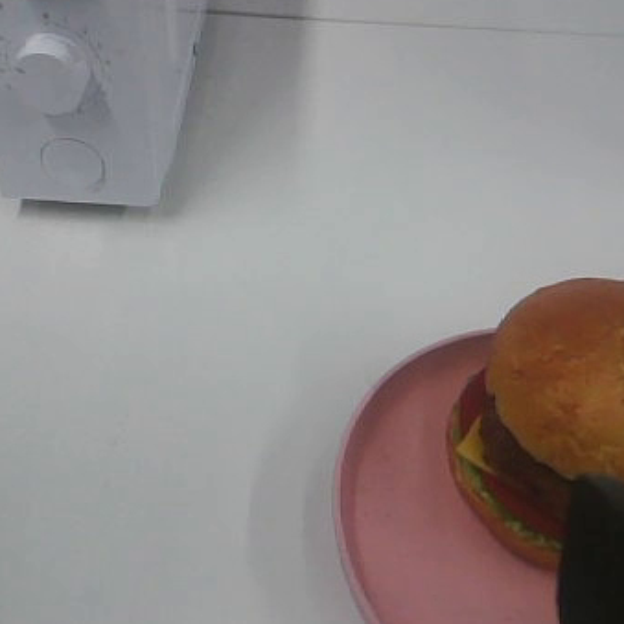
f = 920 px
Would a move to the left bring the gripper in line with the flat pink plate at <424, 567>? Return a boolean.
False

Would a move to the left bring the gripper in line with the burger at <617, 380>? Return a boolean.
False

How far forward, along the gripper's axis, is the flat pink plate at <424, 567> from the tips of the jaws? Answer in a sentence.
The approach-axis offset between the TCP and the flat pink plate at <424, 567> is 21.6cm.

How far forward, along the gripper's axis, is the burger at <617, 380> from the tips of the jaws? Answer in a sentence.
The gripper's remaining advance to be level with the burger at <617, 380> is 20.4cm.

